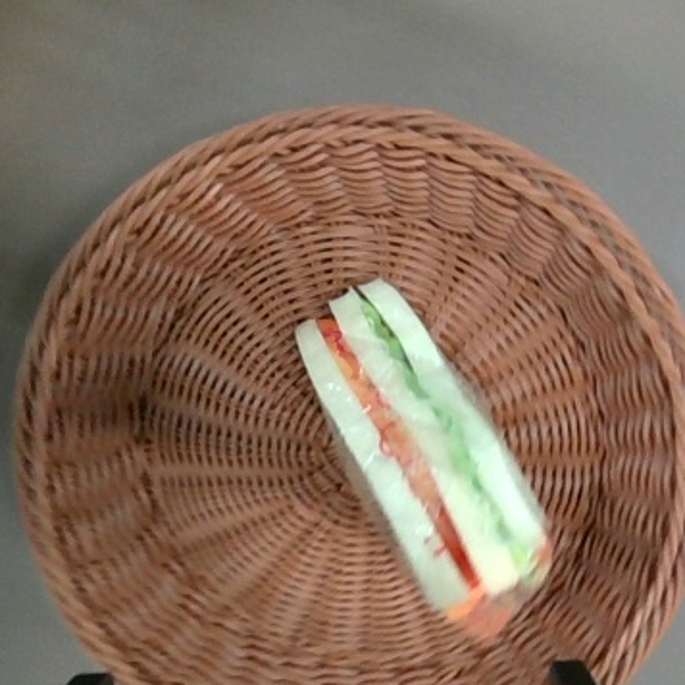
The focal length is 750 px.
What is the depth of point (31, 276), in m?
0.36
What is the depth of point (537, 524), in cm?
24.5
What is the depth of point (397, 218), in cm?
33.4
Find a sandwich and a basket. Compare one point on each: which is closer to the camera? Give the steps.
Sandwich: pixel (447, 485), depth ≈ 25.2 cm
Basket: pixel (220, 568), depth ≈ 36.4 cm
Depths: 25.2 < 36.4
Answer: sandwich
